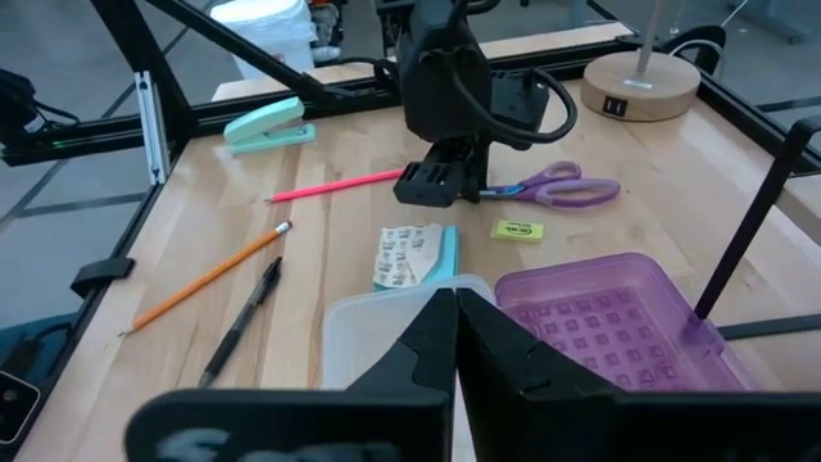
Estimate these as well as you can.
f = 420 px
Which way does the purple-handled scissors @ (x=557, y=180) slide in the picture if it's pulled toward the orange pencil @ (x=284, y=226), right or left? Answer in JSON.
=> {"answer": "left"}
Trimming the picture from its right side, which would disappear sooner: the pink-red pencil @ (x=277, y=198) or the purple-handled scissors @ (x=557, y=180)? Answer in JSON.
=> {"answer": "the purple-handled scissors"}
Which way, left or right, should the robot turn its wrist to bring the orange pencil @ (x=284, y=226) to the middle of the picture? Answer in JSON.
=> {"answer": "left"}
